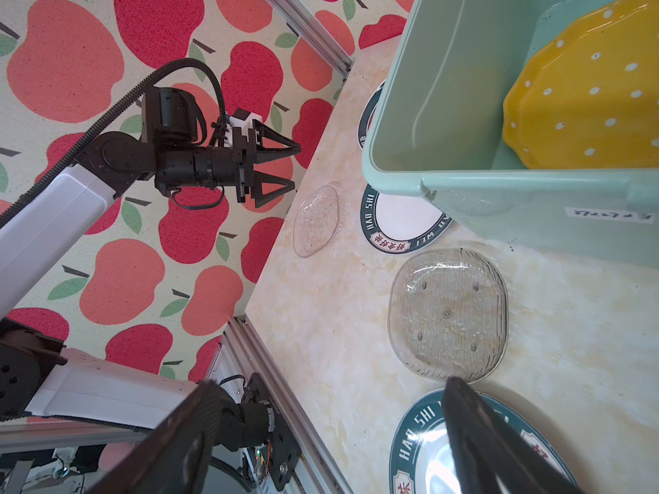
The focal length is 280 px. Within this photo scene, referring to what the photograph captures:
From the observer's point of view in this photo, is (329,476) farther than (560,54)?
Yes

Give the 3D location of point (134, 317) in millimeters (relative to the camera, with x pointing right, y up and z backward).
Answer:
(-448, -149, -643)

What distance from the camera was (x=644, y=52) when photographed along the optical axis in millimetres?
260

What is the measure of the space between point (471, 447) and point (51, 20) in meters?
0.74

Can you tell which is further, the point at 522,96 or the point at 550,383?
the point at 522,96

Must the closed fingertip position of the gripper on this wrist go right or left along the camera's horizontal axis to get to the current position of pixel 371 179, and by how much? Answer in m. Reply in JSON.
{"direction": "right", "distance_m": 0.036}

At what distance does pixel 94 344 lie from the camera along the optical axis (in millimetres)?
613

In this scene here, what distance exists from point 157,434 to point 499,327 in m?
0.32

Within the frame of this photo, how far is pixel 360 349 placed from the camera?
1.396 ft

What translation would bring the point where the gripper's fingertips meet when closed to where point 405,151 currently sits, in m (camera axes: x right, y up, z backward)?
(0.075, 0.134, -0.169)

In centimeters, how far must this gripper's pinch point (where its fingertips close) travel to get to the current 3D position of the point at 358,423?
34.8

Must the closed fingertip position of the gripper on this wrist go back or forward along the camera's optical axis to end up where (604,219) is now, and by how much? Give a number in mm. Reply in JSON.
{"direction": "forward", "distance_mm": 72}

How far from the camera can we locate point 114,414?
350mm

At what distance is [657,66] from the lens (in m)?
0.25

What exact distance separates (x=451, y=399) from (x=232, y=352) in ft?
2.35

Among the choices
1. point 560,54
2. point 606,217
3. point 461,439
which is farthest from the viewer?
point 560,54

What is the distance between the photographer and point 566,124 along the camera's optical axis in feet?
0.96

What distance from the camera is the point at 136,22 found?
1.664 ft

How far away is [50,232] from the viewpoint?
29.9 centimetres

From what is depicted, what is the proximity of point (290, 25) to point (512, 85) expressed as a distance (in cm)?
56.4

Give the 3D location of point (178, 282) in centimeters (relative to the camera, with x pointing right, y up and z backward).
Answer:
(-36.7, -7.9, -67.7)

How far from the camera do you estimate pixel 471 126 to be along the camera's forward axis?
1.028 feet

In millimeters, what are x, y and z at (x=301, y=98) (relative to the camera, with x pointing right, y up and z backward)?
(-74, 377, -734)

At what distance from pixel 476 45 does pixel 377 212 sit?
0.25 m

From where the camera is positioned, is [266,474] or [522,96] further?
[266,474]

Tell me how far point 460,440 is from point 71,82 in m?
0.71

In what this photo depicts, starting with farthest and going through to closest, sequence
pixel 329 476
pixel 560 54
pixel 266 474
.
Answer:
pixel 266 474, pixel 329 476, pixel 560 54
